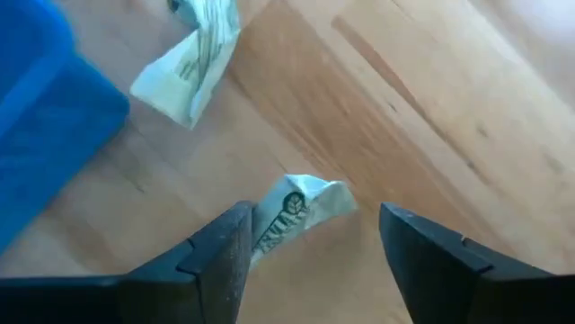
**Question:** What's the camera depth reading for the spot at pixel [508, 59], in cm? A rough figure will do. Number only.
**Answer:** 12

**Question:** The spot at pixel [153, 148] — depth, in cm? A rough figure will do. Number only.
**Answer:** 12

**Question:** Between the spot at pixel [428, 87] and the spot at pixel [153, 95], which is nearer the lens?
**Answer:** spot at pixel [153, 95]

